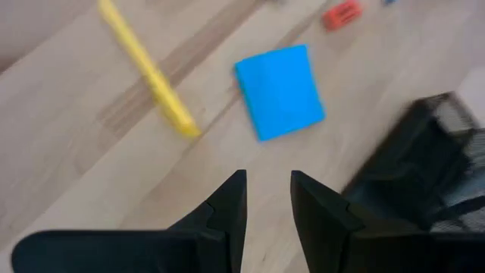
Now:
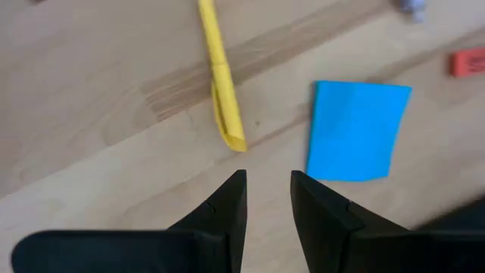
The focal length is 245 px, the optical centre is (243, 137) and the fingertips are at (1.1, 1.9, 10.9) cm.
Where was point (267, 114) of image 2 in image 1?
[209, 101]
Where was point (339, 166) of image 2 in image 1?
[282, 121]
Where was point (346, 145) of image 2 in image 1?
[280, 103]
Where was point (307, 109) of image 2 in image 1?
[238, 88]
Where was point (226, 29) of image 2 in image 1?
[152, 48]
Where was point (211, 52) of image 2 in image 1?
[146, 68]
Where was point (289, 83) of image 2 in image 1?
[215, 74]
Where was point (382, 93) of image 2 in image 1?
[287, 56]
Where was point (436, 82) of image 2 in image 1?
[323, 38]
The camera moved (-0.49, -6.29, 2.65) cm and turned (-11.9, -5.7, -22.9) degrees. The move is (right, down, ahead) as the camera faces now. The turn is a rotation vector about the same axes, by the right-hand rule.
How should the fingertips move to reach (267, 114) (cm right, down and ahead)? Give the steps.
In image 1: (209, 101)
Lens distortion: small
With the camera's turn undone = (209, 101) rotated by (11.9, 5.7, 22.9) degrees = (260, 42)
Disparity in y = 42 − 114 = -72 px
Pixels from centre = 42 − 137 = -95 px
Depth = (focal length × move down − pixels from centre × move ahead) / disparity = (245 × (-6.29) − (-95) × 2.65) / (-72) = (-1541.05 − (-251.75)) / (-72) = -1289.3 / (-72) = 17.9 cm
Right of the camera = (x − centre x) × depth / focal length = (267 − 243) × 17.9 / 245 = 1.8 cm
Down from the camera = (y − centre y) × depth / focal length = (114 − 137) × 17.9 / 245 = -1.7 cm
From the fingertips = (right, down, depth) − fingertips = (1.8, -1.7, 17.9) − (1.1, 1.9, 10.9) = (0.7, -3.6, 7.0) cm
Between the fingers? no
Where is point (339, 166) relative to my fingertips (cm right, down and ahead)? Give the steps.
In image 1: (282, 121)
Lens distortion: small
With the camera's turn undone = (282, 121) rotated by (11.9, 5.7, 22.9) degrees = (322, 91)
Disparity in y = 91 − 166 = -75 px
Pixels from centre = 91 − 137 = -46 px
Depth = (focal length × move down − pixels from centre × move ahead) / disparity = (245 × (-6.29) − (-46) × 2.65) / (-75) = (-1541.05 − (-121.9)) / (-75) = -1419.15 / (-75) = 18.9 cm
Right of the camera = (x − centre x) × depth / focal length = (339 − 243) × 18.9 / 245 = 7.4 cm
Down from the camera = (y − centre y) × depth / focal length = (166 − 137) × 18.9 / 245 = 2.2 cm
From the fingertips = (right, down, depth) − fingertips = (7.4, 2.2, 18.9) − (1.1, 1.9, 10.9) = (6.3, 0.3, 8.0) cm
Between the fingers? no
